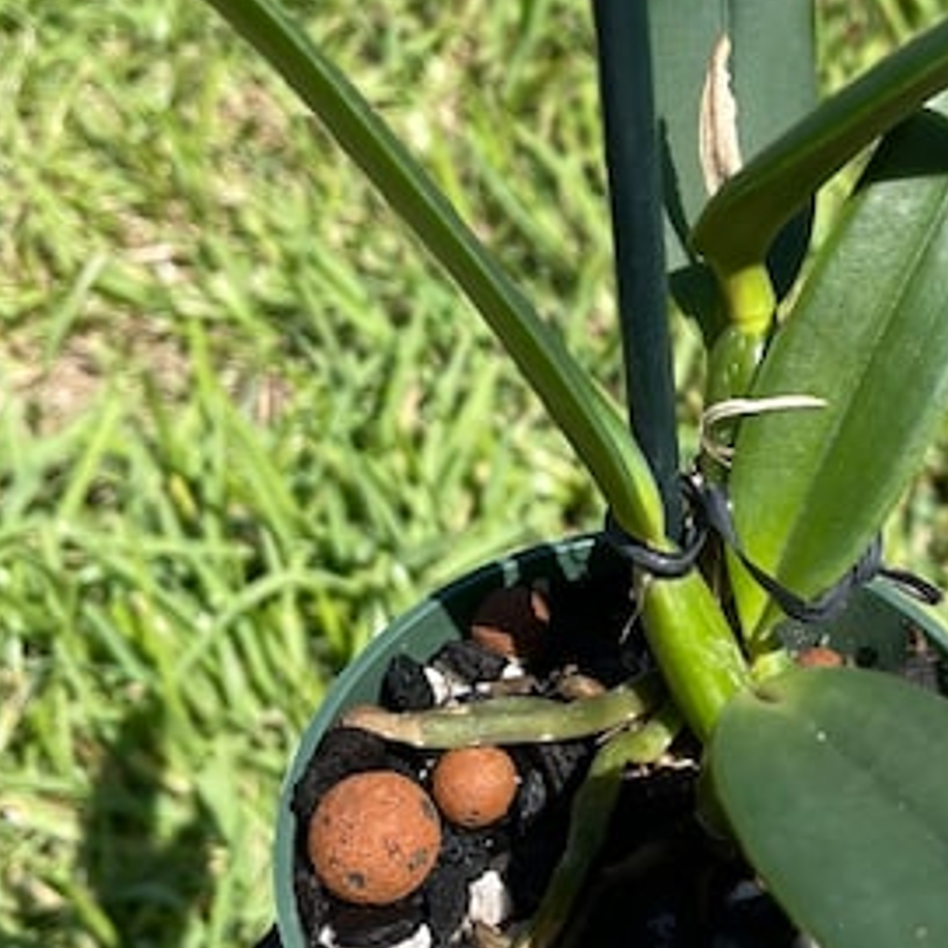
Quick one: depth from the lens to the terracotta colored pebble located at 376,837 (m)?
It's about 0.449 m away.
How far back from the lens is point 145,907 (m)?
Maybe 0.622 m.
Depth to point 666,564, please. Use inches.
Roughly 16.9 in.
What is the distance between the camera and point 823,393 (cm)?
It's about 46.0 cm away.
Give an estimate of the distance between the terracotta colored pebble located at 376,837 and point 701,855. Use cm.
That's roughly 5.3 cm.
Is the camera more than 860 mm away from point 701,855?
no
